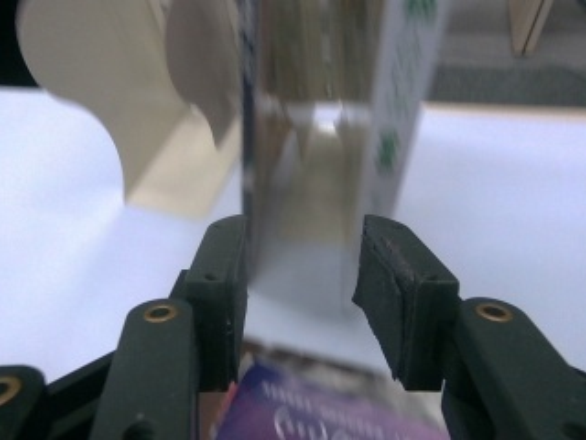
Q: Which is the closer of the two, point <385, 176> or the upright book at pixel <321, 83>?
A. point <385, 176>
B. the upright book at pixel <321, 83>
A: A
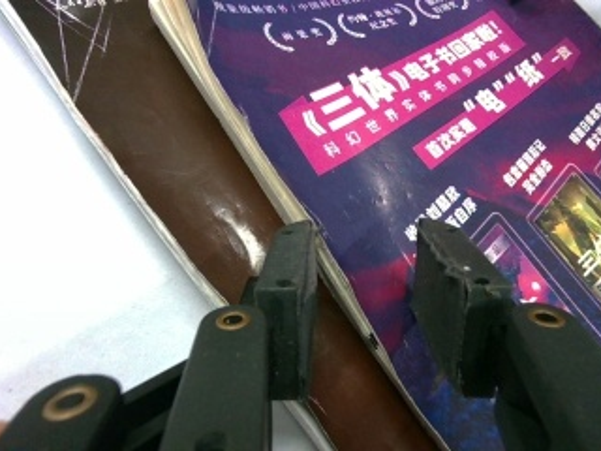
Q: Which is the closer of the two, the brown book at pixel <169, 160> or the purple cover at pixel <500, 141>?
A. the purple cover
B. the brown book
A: B
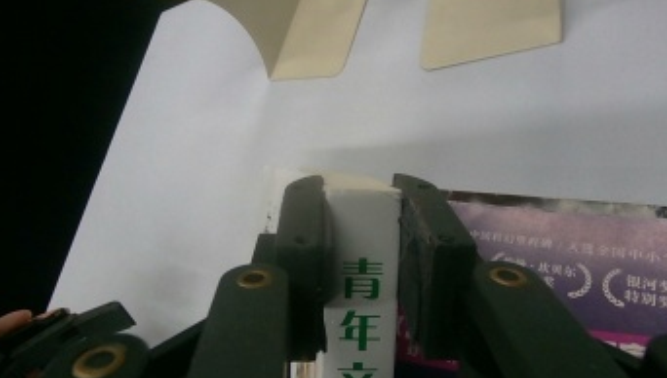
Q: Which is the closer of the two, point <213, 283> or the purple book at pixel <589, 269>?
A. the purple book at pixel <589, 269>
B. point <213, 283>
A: A
